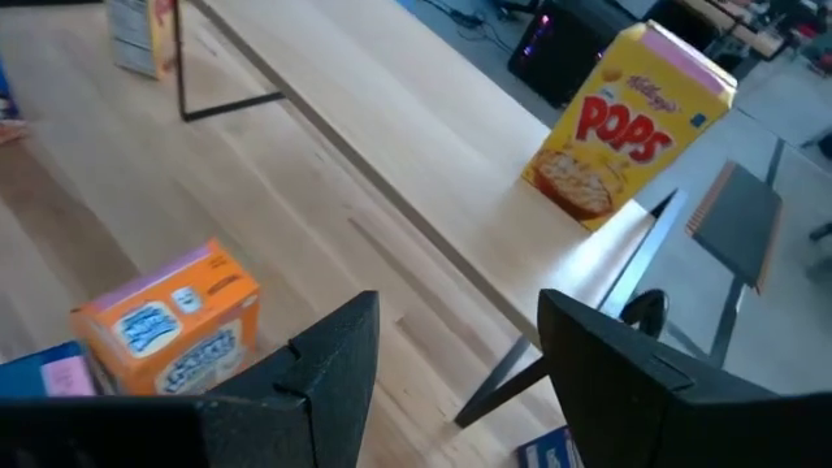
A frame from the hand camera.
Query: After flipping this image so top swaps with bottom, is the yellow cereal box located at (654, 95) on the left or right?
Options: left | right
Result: right
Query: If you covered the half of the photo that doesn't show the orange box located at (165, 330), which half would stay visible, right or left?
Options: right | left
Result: left
